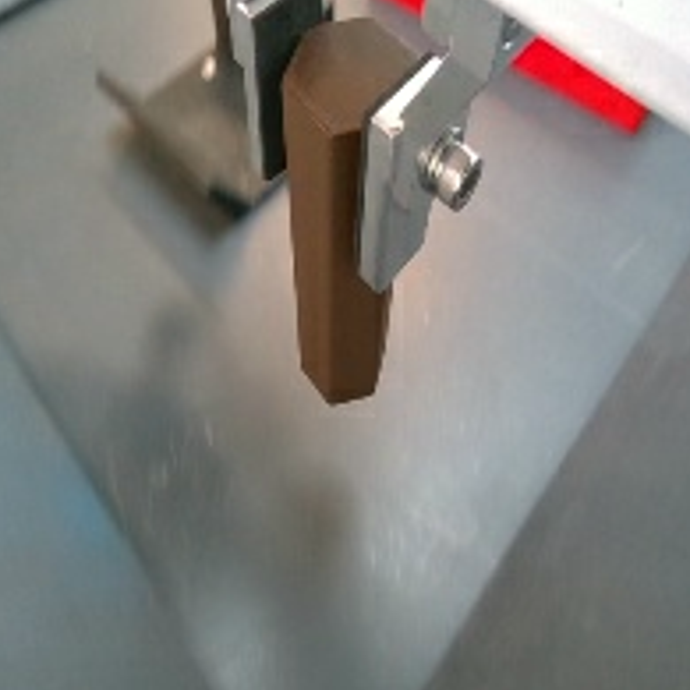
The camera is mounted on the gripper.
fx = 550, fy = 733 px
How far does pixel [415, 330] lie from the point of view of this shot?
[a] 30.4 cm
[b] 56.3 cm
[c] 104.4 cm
a
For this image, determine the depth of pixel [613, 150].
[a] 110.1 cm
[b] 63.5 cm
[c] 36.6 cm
c
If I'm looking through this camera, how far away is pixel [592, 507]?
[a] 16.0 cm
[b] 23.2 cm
b
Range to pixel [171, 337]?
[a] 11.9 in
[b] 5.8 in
a
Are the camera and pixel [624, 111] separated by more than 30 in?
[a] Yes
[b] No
b
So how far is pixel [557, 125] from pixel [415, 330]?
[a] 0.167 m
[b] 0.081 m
a
